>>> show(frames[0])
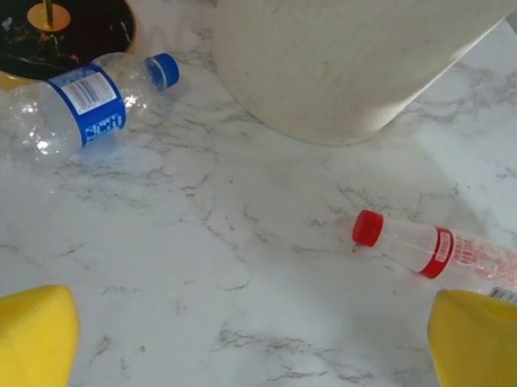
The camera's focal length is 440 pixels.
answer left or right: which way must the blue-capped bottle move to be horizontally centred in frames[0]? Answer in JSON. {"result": "right"}
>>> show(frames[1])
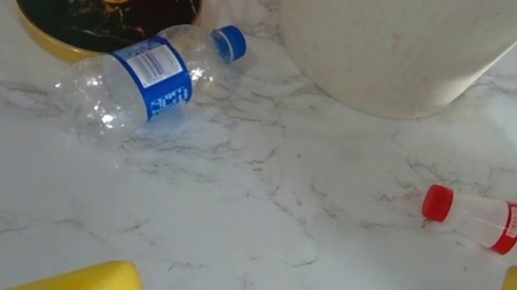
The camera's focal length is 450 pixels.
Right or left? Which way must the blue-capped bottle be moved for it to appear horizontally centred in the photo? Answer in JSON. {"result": "right"}
